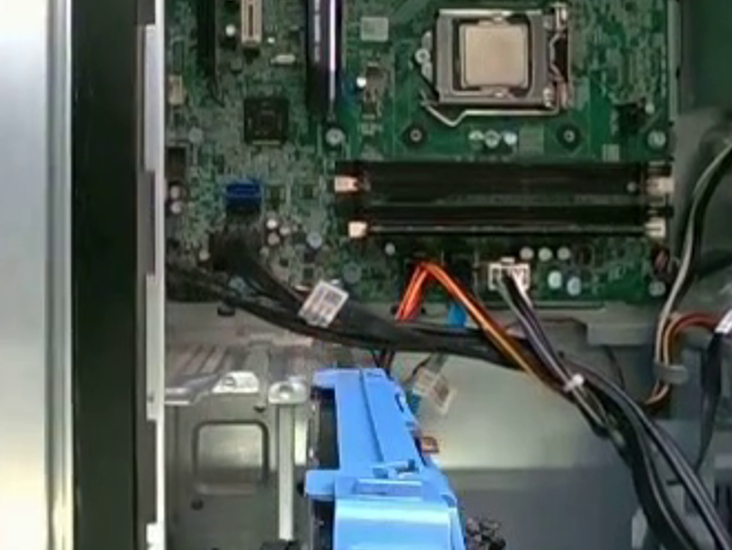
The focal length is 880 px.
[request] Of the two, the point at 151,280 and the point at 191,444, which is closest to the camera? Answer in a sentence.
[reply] That's the point at 151,280.
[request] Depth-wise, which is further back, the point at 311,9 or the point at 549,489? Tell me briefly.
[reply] Looks like the point at 549,489.
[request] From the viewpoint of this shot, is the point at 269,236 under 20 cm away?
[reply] no
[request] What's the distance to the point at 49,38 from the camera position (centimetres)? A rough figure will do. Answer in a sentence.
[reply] Its depth is about 42 cm.
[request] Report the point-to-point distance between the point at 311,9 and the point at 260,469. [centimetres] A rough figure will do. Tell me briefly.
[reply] Around 22 cm, point to point.
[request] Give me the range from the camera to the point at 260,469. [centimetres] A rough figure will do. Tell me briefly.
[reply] Approximately 44 cm.
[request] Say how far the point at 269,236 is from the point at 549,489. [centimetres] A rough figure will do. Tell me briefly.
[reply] Around 19 cm.
